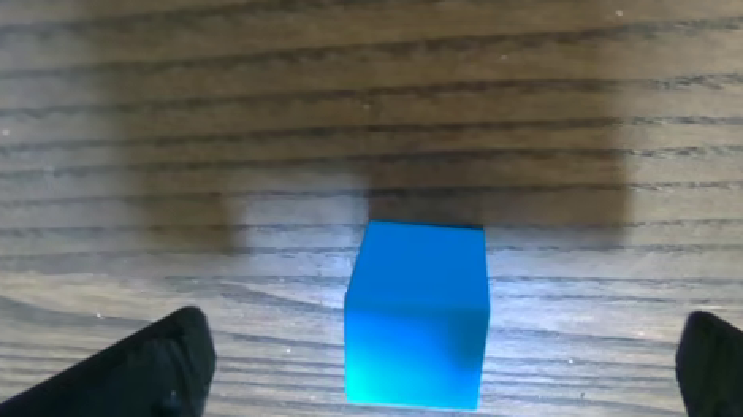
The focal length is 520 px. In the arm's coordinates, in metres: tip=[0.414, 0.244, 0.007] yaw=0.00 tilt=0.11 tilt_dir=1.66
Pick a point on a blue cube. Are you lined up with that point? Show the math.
Blue cube: pixel (415, 314)
Spot straight below the gripper: (447, 336)
Error right in the picture ≈ -0.006 m
Error up in the picture ≈ 0.008 m
Picture right, in the arm's axes = (cos(yaw), sin(yaw)) = (cos(0.00), sin(0.00)) = (1.000, 0.000)
Picture up, in the arm's axes = (-sin(yaw), cos(yaw)) = (0.000, 1.000)
Move = error right × picture right + error up × picture up = -0.006 × (1.000, 0.000) + 0.008 × (0.000, 1.000) = (-0.006, 0.008) m
Goal = tip + move = (0.414, 0.244) + (-0.006, 0.008) = (0.408, 0.252) m
Distance to move = √((-0.006)² + 0.008²) = 0.010 m
Lined up (within 0.02 m)? 0.010 < 0.02, so yes
